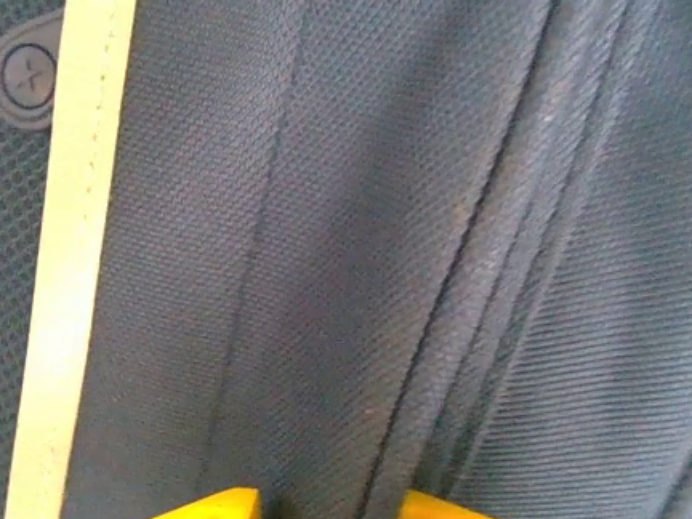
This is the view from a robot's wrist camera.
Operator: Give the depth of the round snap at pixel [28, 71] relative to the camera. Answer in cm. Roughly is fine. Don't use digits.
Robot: Nine centimetres
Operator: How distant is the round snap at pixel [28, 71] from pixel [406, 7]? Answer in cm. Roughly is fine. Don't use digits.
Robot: Six centimetres
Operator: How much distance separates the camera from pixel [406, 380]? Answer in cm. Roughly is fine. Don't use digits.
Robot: Eight centimetres
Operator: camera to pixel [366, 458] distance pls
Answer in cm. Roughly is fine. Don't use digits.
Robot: Eight centimetres
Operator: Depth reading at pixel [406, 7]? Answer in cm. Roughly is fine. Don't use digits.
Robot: Seven centimetres
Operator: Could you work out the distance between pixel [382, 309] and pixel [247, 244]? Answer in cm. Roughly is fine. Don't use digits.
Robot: Two centimetres
